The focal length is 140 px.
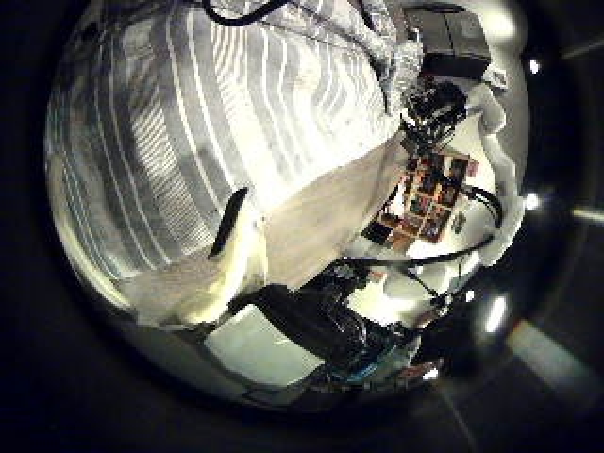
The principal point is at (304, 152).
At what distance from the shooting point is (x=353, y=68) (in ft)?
0.519

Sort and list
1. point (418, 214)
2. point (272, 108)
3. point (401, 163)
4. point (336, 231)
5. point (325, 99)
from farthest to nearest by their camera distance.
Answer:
1. point (418, 214)
2. point (401, 163)
3. point (336, 231)
4. point (325, 99)
5. point (272, 108)

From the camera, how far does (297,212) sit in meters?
0.170

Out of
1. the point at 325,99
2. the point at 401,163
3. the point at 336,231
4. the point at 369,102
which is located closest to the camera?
the point at 325,99

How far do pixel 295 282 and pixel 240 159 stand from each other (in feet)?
0.895

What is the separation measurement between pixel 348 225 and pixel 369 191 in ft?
0.332

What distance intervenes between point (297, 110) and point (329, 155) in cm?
6.7

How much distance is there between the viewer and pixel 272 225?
0.147 meters

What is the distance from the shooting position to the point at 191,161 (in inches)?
2.85

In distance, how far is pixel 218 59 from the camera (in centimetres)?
7.0

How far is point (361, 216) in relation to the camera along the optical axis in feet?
1.138

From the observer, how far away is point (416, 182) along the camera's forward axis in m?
1.820

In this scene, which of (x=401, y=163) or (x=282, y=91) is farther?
(x=401, y=163)

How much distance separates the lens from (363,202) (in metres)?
0.327

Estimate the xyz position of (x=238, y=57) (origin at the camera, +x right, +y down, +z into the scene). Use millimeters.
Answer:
(-43, -63, 78)

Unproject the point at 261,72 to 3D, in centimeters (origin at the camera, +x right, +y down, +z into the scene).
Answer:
(-3.1, -5.7, 9.1)

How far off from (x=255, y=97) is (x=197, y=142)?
1.94 inches

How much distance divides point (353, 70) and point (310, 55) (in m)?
0.076

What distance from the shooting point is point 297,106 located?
11.9 cm

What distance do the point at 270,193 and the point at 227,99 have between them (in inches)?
3.16

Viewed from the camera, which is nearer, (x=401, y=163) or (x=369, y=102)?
(x=369, y=102)

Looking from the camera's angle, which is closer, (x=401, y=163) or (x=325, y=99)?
(x=325, y=99)

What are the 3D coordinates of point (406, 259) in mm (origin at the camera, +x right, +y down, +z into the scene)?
(347, 362, 337)
